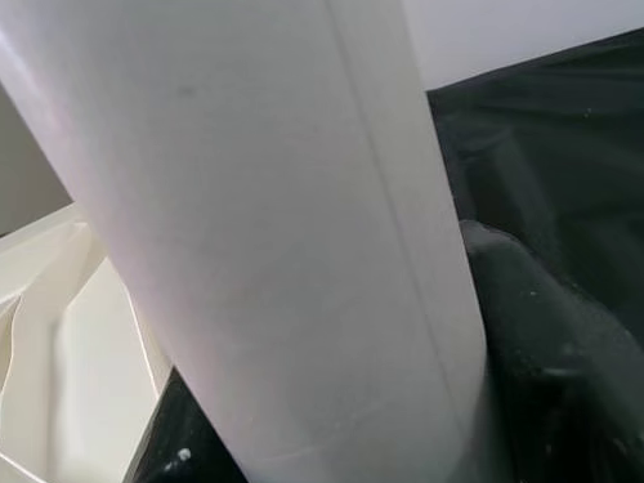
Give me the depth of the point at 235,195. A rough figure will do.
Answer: 0.06 meters
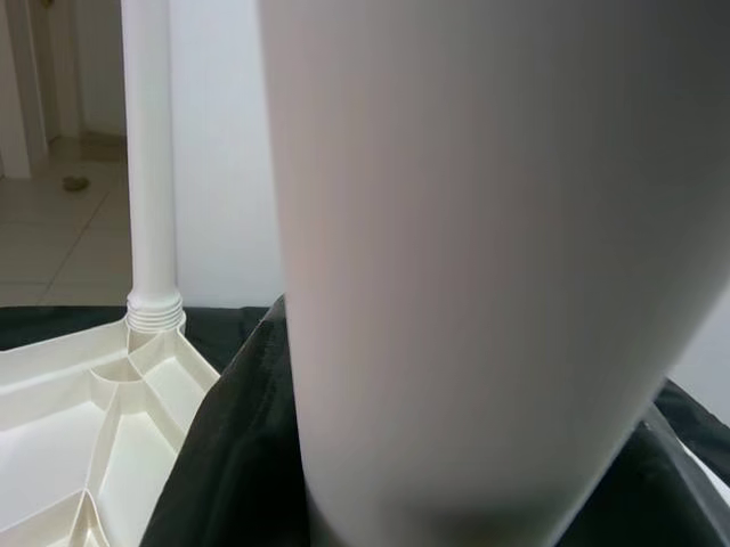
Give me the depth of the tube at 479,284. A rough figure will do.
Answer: 0.05 meters
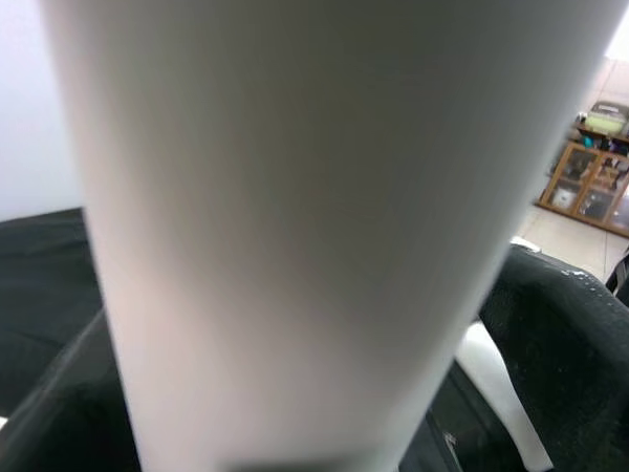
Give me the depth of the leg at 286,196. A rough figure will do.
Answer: 0.04 meters
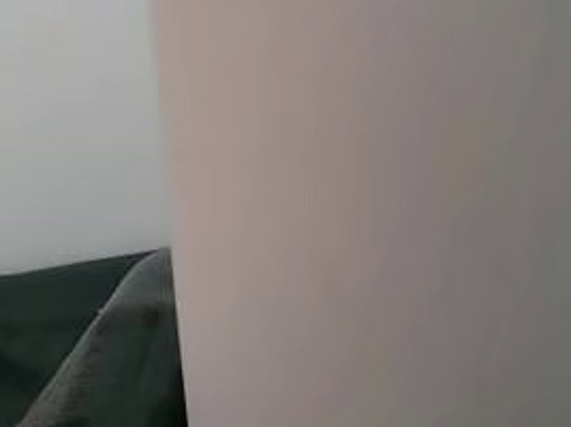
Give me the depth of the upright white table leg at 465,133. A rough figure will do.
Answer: 0.05 meters
